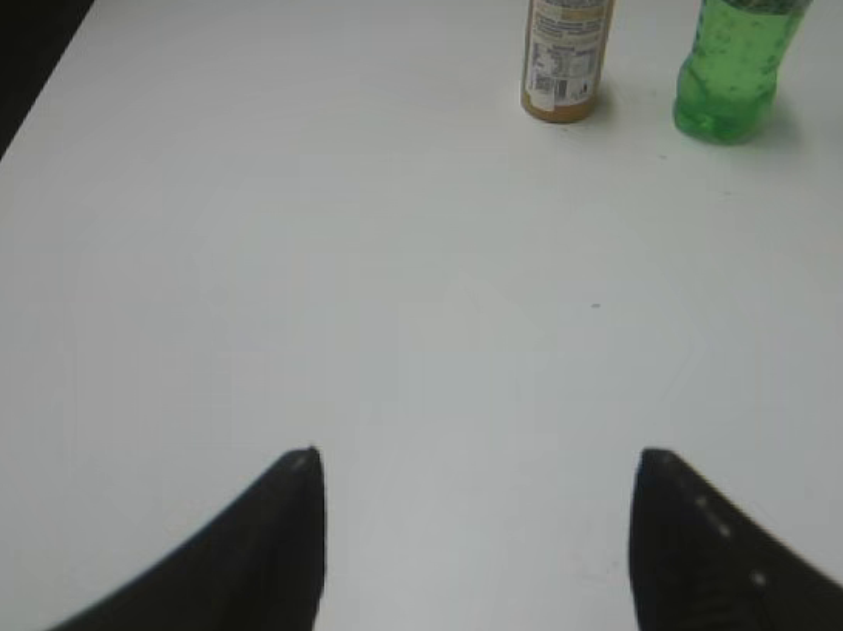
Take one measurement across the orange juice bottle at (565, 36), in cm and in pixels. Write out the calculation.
True span ≈ 5.1 cm
Edge pixels: (525, 32), (607, 42)
Span in pixels = √((607 - 525)² + (42 - 32)²) = 83 px
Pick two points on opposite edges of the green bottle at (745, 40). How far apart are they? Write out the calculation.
True span ≈ 5.5 cm
Edge pixels: (697, 21), (783, 56)
Span in pixels = √((783 - 697)² + (56 - 21)²) = 93 px
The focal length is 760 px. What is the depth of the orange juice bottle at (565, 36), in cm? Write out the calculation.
Distance from the camera = focal length × true span / span in pixels = 760 × 5.1 / 83 = 46.7 cm
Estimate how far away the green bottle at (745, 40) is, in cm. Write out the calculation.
Distance from the camera = focal length × true span / span in pixels = 760 × 5.5 / 93 = 44.9 cm
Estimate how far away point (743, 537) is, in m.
0.09
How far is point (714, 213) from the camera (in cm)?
46.5
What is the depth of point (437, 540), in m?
0.34
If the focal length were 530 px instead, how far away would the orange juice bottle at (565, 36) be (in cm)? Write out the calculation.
Distance from the camera = focal length × true span / span in pixels = 530 × 5.1 / 83 = 32.6 cm
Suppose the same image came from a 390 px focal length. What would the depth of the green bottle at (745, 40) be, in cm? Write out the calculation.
Distance from the camera = focal length × true span / span in pixels = 390 × 5.5 / 93 = 23.1 cm
